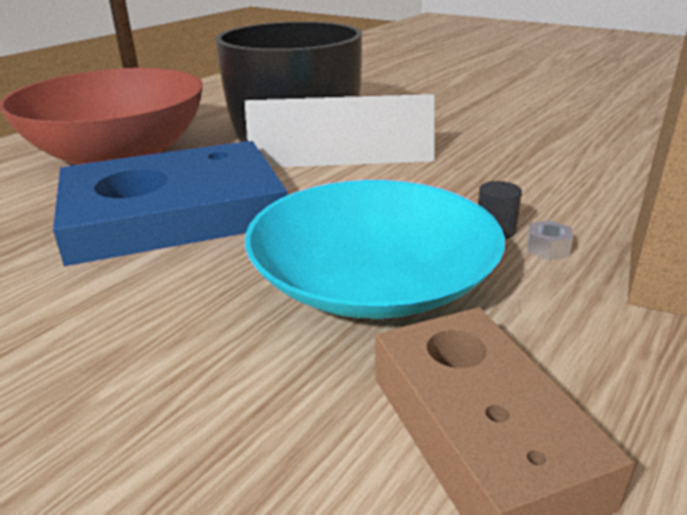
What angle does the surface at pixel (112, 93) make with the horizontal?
61°
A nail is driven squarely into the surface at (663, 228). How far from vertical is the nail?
90°
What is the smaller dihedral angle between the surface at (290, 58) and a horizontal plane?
90°
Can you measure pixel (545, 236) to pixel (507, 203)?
32 millimeters
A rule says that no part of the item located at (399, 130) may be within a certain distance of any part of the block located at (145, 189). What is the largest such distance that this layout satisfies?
6 millimeters
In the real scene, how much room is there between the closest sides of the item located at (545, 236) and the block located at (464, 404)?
106 millimeters
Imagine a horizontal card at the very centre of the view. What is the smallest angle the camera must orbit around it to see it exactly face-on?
59°
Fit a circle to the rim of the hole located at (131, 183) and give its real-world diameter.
50 millimeters
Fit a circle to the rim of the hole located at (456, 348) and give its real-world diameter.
26 millimeters
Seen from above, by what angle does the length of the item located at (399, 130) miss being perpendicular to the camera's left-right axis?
88°
